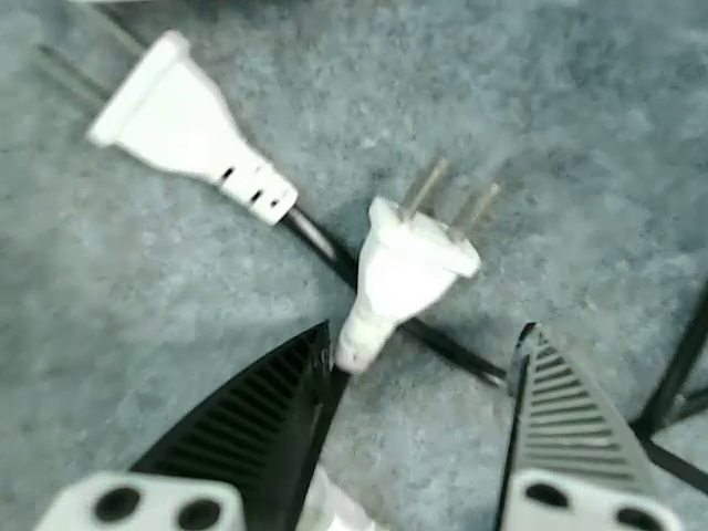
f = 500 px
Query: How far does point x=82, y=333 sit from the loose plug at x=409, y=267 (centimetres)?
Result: 8.3
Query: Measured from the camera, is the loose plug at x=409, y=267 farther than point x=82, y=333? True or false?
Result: false
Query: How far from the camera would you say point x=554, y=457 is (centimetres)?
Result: 8.3
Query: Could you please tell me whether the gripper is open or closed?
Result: It's open.
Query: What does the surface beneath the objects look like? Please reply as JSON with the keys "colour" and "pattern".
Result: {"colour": "grey", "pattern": "mottled"}
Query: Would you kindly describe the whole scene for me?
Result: Two white two-pronged plugs on black cords lie on a mottled grey surface, with one plug resting across the other's cord. The two dark, ridged fingers of a gripper reach in from the bottom of the picture. More black cord or a similar dark object can be seen at the right edge.
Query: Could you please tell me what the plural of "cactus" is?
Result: The plural of "cactus" is "cacti" or "cactuses".
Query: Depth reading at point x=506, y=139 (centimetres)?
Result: 10.6
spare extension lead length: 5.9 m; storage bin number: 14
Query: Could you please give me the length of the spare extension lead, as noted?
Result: 5.9 m
